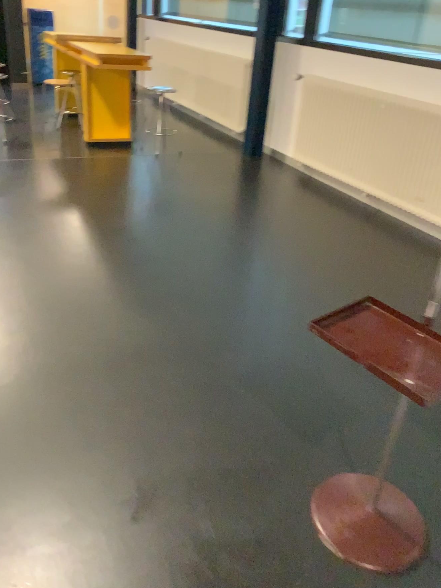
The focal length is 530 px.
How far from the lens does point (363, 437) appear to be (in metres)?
1.95

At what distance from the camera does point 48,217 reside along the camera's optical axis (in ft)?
11.6

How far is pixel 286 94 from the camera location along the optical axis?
495 cm

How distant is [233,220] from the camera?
378cm

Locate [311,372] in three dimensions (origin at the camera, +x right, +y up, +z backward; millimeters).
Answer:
(385, -334, -2269)

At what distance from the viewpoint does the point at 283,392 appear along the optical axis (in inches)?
83.9

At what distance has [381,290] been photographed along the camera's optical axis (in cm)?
298

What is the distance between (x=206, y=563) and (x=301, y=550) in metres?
0.28

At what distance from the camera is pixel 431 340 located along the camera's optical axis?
127 cm

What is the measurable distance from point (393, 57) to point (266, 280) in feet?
7.24

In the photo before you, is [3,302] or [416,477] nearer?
[416,477]

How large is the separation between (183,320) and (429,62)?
2.64 metres

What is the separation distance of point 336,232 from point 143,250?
1.40m

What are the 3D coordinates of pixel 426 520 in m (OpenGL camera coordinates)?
(0.63, -0.69, -1.66)

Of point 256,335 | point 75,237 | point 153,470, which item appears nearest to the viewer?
point 153,470

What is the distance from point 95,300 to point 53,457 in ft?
3.42

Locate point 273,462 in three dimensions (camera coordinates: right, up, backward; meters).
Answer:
(0.18, -0.57, -1.80)

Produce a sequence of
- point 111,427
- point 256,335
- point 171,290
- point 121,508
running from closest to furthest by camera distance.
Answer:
1. point 121,508
2. point 111,427
3. point 256,335
4. point 171,290

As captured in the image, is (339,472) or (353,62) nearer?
(339,472)

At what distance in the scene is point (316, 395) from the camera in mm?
2138

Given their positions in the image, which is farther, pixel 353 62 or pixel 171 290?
pixel 353 62

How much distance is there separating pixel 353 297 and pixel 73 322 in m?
1.47

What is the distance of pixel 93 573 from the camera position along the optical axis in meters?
1.41
